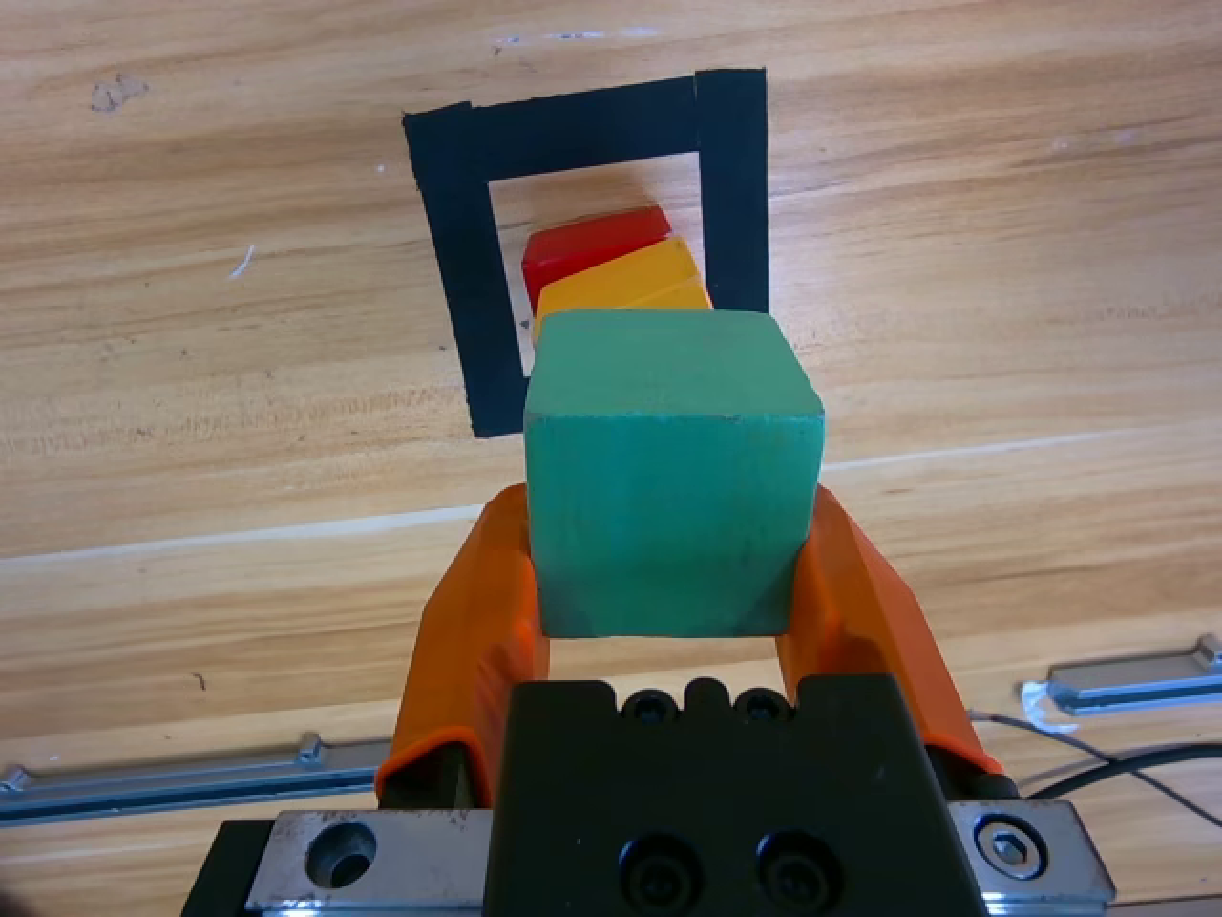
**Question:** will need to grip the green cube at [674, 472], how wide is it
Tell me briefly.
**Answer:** Best guess: 39 millimeters.

